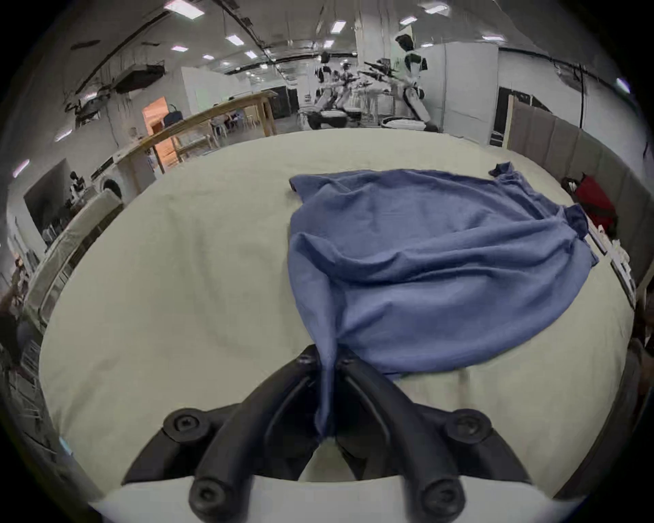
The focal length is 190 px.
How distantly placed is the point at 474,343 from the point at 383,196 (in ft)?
0.610

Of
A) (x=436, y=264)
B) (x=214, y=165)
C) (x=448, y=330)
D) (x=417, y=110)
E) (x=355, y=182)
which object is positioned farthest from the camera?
(x=417, y=110)

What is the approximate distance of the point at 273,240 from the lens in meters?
0.206

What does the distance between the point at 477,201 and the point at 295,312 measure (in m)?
0.286

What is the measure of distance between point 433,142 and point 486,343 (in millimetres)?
736

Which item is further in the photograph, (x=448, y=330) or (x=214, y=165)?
(x=214, y=165)

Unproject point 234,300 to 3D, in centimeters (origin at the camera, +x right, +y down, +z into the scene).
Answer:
(-8.2, 3.4, 15.6)

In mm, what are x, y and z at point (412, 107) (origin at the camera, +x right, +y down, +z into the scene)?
(1043, -1899, 1722)

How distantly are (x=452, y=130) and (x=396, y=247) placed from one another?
11.289ft

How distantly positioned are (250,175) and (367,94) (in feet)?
13.619

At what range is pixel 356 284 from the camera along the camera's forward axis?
14.4 cm

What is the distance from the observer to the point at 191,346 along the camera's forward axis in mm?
127

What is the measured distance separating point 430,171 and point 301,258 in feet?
0.942

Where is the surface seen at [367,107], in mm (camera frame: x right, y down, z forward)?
(859, -3344, 3244)

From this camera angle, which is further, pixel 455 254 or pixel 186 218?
pixel 186 218

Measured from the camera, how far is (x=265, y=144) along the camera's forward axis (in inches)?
24.12

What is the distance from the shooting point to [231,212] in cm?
26.2

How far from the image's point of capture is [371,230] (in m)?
0.187

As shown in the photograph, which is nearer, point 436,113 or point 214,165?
point 214,165

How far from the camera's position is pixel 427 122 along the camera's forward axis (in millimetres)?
1797

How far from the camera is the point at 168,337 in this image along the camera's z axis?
13.1cm

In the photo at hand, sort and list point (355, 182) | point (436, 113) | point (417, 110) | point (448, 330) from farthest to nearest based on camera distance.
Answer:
point (436, 113) → point (417, 110) → point (355, 182) → point (448, 330)

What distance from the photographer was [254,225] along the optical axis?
0.230 meters
